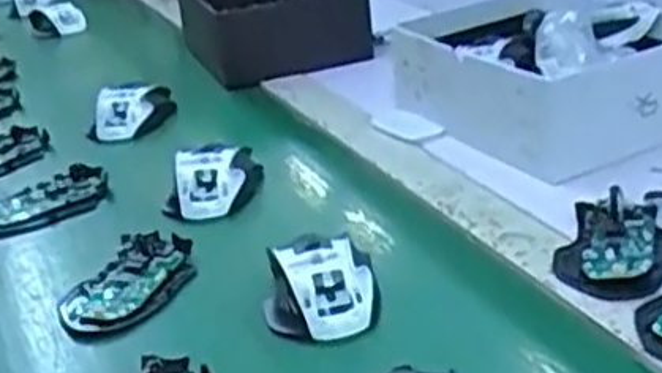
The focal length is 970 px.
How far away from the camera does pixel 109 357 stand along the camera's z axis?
0.61 metres

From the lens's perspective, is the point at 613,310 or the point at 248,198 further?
the point at 248,198

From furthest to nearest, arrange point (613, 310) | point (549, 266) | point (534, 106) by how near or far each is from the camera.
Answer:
point (534, 106)
point (549, 266)
point (613, 310)

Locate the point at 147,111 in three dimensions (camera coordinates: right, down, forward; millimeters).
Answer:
(-186, -76, 985)

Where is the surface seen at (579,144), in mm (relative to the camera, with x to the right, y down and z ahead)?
(203, -34, 788)

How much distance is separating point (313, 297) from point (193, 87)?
50.8 cm

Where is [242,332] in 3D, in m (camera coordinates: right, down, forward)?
(-0.057, 0.093, 0.624)

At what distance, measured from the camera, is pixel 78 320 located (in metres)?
0.66

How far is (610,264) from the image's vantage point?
634mm

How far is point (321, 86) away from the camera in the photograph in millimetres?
1083

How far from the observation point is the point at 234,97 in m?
1.07

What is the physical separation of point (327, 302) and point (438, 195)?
17.6cm

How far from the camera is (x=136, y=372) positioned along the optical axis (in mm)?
568

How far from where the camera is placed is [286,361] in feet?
1.97

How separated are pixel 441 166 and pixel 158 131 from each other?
33.3 centimetres

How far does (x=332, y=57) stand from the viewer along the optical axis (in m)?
1.11

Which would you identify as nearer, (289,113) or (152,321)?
(152,321)

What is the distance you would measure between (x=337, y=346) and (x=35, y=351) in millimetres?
198

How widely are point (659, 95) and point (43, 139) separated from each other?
0.58 metres

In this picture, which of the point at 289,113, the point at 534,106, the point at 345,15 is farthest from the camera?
the point at 345,15

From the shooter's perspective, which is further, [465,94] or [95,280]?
[465,94]

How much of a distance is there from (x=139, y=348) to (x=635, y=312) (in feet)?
1.00

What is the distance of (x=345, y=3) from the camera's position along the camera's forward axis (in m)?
1.11
